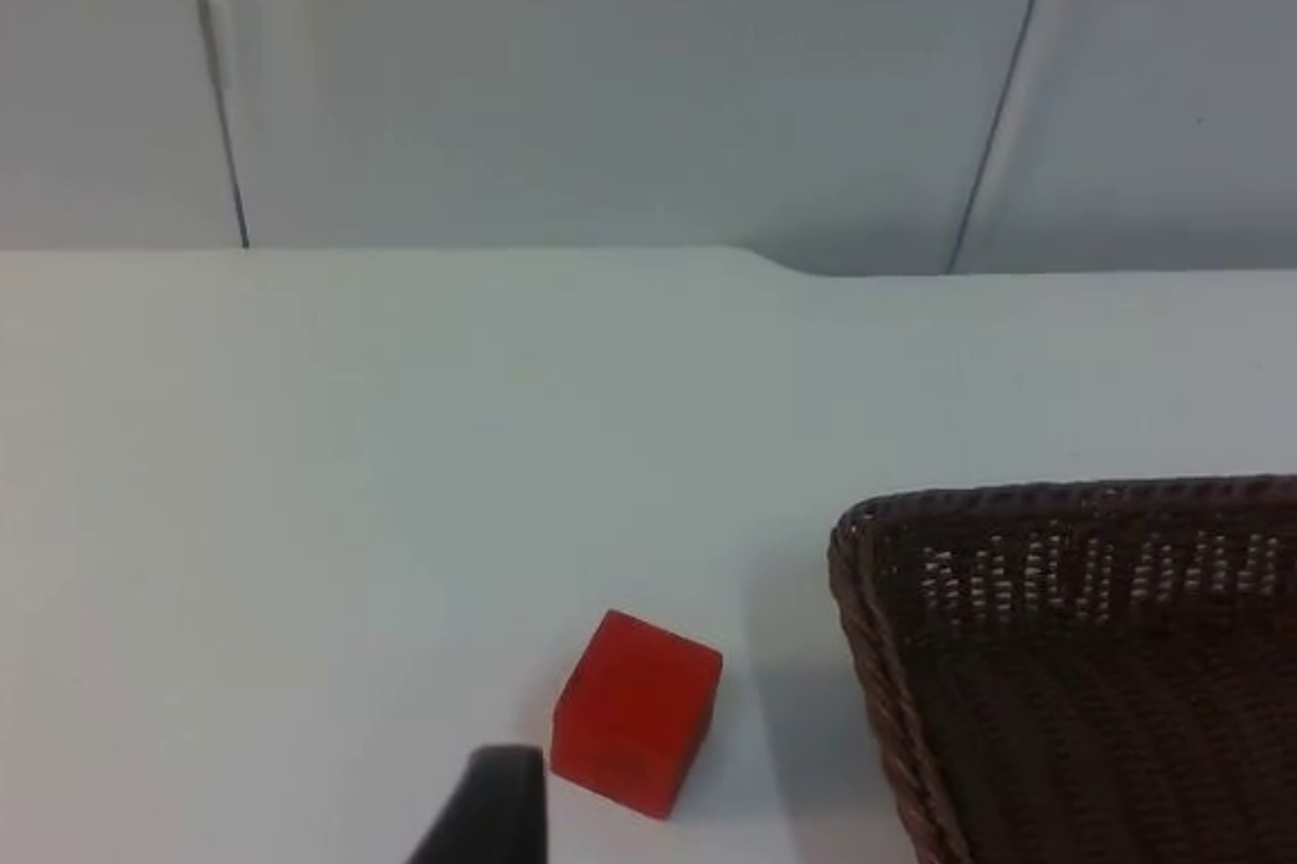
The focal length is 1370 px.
1. Please check if the red cube's width goes beyond 4.9 inches.
no
